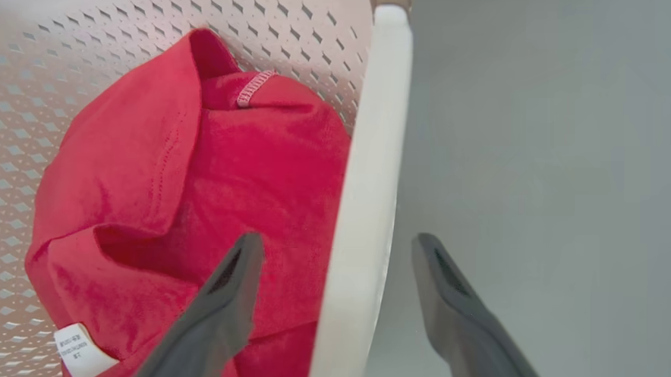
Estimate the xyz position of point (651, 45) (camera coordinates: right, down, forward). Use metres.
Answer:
(0.214, -0.097, 0.252)

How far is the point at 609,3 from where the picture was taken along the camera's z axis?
26.1cm

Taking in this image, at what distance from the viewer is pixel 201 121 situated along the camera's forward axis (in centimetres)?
20.4

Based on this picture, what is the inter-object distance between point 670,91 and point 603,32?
5.9 cm

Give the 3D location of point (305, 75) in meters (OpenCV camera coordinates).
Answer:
(-0.016, -0.061, 0.204)

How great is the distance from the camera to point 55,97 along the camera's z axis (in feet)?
0.808

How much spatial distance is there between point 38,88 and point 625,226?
381mm

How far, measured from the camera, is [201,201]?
20.3cm

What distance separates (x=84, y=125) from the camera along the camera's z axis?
214 millimetres

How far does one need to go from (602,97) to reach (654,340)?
0.154 metres

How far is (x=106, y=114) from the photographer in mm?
210

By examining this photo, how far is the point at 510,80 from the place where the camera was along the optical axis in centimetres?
25.0

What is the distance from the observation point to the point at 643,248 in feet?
0.716

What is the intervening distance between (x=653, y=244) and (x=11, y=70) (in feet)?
1.324

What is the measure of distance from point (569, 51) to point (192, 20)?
0.241 m

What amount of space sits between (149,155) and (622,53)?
1.019ft

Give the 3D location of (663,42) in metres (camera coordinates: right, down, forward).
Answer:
(0.220, -0.099, 0.249)

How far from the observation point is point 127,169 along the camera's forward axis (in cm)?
19.9
